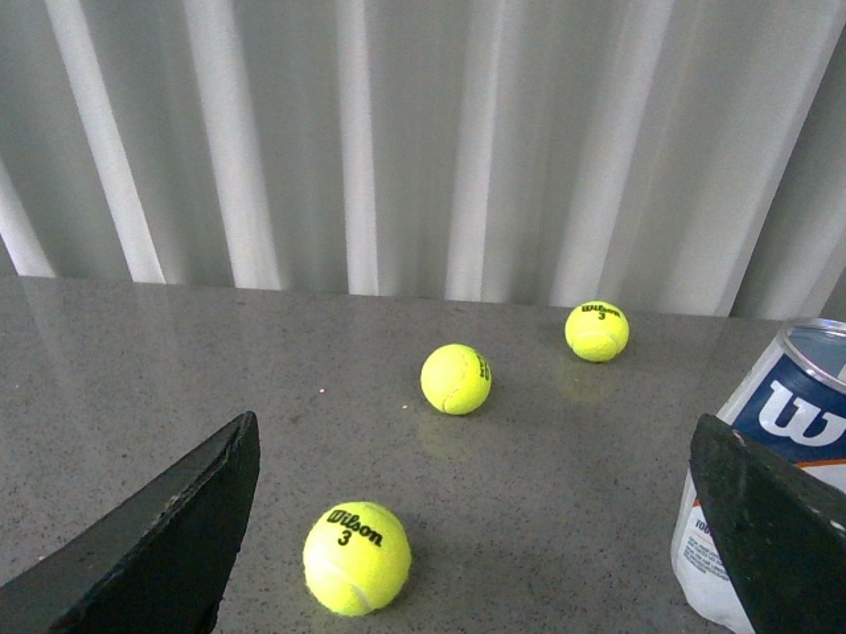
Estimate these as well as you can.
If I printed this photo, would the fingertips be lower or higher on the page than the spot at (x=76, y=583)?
higher

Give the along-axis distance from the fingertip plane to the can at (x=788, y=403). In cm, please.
approx. 12.8 centimetres

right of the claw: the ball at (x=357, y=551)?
no

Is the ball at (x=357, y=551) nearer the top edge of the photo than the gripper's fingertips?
no

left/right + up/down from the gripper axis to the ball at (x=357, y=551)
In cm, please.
4.7 centimetres left, 20.3 centimetres down

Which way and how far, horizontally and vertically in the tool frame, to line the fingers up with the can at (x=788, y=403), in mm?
174 millimetres right, 95 millimetres down

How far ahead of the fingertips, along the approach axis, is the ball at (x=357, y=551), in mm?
approx. 125 millimetres

